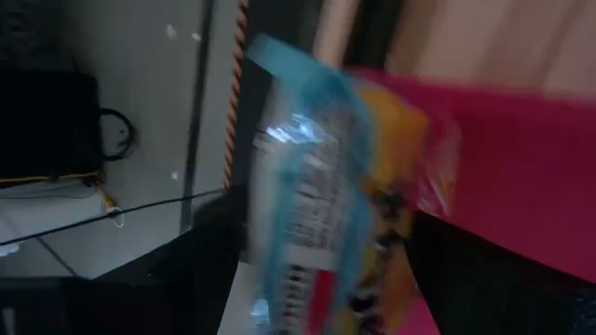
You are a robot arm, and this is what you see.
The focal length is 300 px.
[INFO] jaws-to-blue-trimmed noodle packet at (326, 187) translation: 0 inches left / 1 inch up / 1 inch back
